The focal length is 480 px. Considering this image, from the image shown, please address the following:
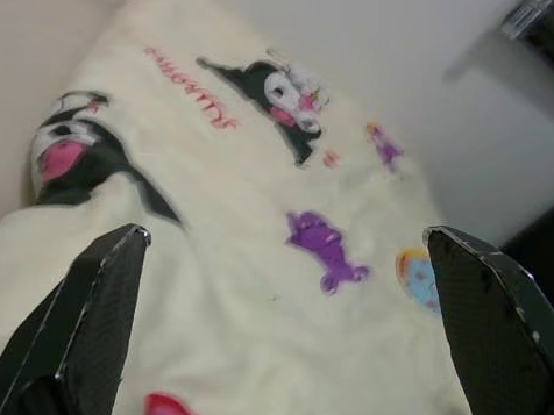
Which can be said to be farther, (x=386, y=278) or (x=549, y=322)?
(x=386, y=278)

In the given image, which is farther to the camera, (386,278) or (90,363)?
(386,278)

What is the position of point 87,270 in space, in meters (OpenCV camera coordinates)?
(-0.034, 0.011, 0.085)

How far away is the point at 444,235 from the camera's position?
4.30 inches

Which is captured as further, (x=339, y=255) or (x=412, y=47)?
(x=412, y=47)

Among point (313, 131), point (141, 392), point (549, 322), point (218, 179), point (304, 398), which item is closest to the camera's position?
point (549, 322)

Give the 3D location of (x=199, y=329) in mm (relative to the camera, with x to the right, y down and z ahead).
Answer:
(-50, 79, 308)

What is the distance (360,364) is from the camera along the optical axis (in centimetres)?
42.3

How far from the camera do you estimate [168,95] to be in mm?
516

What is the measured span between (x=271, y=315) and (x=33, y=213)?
7.91 inches

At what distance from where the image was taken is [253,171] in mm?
539

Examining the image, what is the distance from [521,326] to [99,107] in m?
0.399

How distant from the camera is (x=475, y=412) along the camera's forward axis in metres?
0.092

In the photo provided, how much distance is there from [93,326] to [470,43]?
939 millimetres

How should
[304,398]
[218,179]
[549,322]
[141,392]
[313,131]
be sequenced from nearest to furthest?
[549,322]
[141,392]
[304,398]
[218,179]
[313,131]

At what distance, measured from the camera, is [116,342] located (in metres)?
0.091

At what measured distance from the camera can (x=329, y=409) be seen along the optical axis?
0.355 metres

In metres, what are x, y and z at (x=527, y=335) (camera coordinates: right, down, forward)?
(0.039, 0.020, 0.076)

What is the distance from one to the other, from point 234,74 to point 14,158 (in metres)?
0.387

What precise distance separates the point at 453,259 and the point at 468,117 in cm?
94.5

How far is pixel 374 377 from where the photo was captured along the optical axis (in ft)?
1.389

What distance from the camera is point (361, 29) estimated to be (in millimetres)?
827

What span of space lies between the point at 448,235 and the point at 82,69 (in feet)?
1.546
